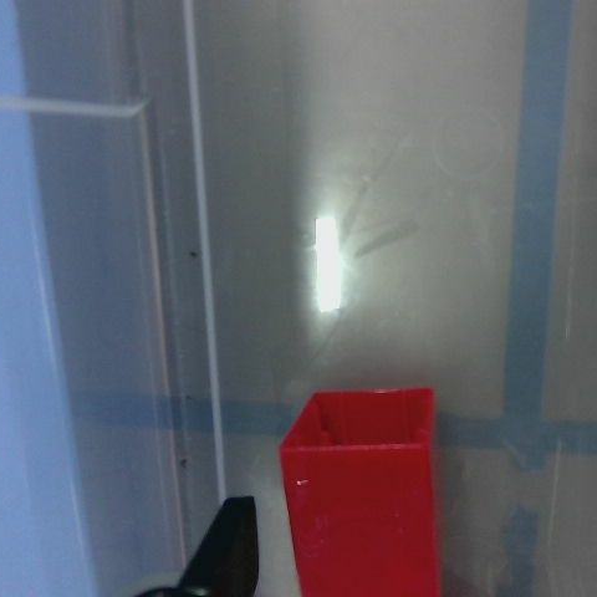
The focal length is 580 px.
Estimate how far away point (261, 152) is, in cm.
14.0
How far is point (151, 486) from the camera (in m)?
0.158
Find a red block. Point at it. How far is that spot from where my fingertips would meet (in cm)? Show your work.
Where the fingertips would meet: pixel (428, 507), depth ≈ 16.0 cm
Red block: pixel (362, 493), depth ≈ 11.8 cm
Ahead = object depth - fingertip depth = 11.8 - 16.0 = -4.2 cm
Right of the fingertips ≈ -1.7 cm
Down from the fingertips ≈ -1.8 cm
Straight-line distance = sqrt(ahead^2 + right^2 + down^2) = sqrt((-4.2)^2 + (-1.7)^2 + (-1.8)^2) = 4.9 cm
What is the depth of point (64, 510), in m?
0.142
